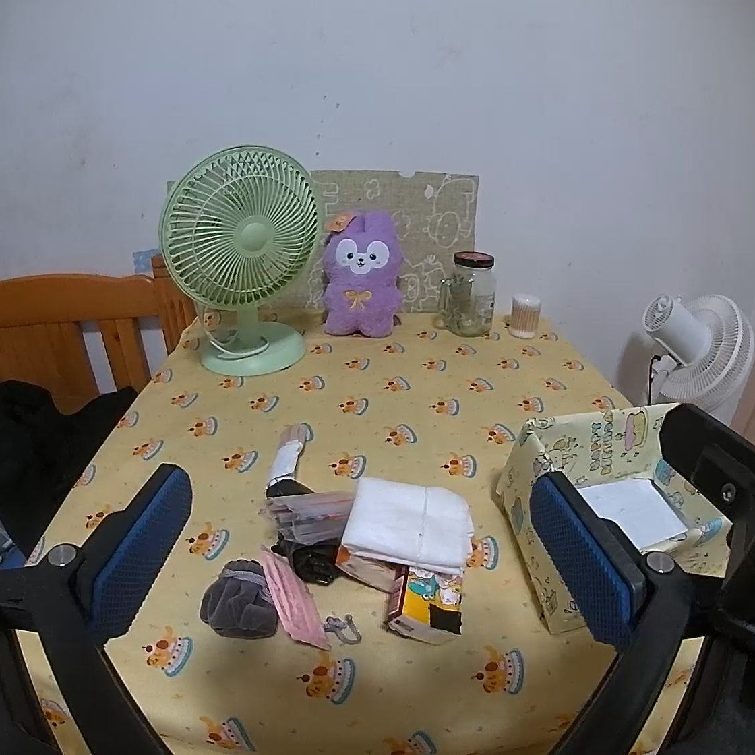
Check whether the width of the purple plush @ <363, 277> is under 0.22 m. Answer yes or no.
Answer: Yes.
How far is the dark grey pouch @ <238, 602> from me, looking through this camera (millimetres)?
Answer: About 237 mm.
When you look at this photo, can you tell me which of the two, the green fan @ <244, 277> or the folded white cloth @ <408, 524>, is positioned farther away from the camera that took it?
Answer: The green fan is more distant.
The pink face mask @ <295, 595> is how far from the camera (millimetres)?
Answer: Depth: 256 mm.
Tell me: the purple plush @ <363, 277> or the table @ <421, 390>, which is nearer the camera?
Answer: The table is closer.
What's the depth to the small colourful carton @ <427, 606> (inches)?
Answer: That's 9.2 in.
